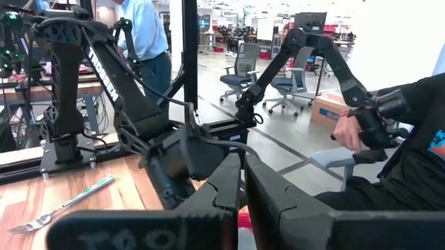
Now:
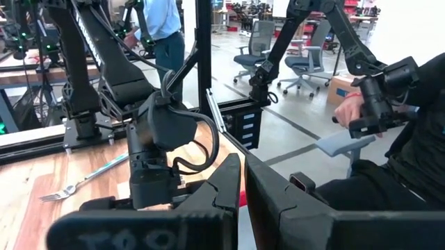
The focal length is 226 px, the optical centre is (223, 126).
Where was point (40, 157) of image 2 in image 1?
[13, 183]
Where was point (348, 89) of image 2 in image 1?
[330, 109]
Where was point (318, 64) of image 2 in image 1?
[301, 84]
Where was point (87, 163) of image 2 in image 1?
[65, 189]
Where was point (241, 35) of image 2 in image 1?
[227, 55]
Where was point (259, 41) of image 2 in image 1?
[244, 62]
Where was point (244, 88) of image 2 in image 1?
[230, 107]
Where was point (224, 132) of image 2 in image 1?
hidden
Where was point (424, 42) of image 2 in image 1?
[396, 66]
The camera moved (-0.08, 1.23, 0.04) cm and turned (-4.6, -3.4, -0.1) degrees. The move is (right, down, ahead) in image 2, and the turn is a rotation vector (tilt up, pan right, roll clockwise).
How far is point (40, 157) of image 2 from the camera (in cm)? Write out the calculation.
Match in image 1: (13, 183)
Lens distortion: small
Corrected for the turn = (13, 183) rotated by (4.6, 3.4, 0.1) degrees = (40, 161)
Disparity in y = 161 - 157 = 4 px, too small to triangulate
Depth: about 58.1 cm
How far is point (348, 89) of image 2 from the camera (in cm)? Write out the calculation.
Match in image 1: (330, 109)
Lens distortion: small
Corrected for the turn = (330, 109) rotated by (4.6, 3.4, 0.1) degrees = (348, 90)
Disparity in y = 90 - 89 = 1 px, too small to triangulate
Depth: about 284.9 cm
